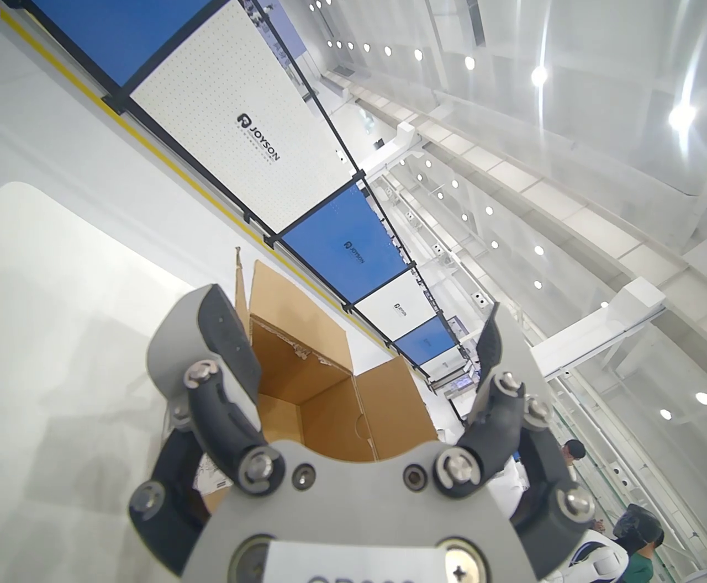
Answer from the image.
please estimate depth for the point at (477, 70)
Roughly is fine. About 7.53 metres
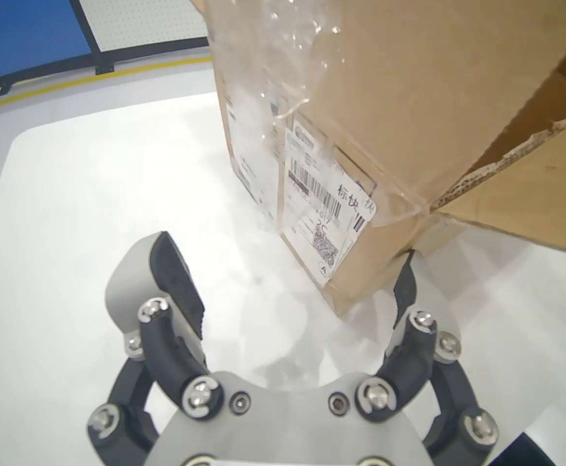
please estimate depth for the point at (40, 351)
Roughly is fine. About 0.20 metres
